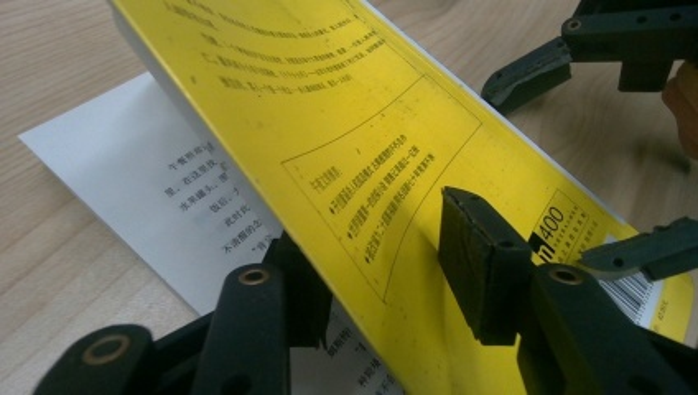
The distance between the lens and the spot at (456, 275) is 0.088 m.
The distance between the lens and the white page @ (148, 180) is 0.131 m.
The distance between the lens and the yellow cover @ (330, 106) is 0.129 m.
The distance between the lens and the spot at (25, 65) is 0.134 m.
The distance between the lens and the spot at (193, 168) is 0.136 m.
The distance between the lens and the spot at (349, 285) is 0.082 m.
